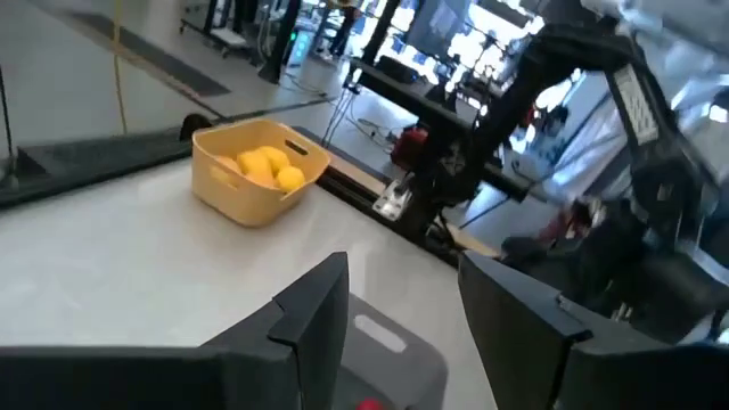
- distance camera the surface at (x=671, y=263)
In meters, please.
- 0.37 m
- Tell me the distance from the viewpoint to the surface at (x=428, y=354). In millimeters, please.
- 354 mm
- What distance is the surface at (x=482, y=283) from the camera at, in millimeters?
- 88 mm
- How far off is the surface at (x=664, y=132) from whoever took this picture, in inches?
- 15 in
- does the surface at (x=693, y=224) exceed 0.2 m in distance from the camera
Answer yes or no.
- yes
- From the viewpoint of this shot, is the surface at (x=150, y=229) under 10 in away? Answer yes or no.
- no
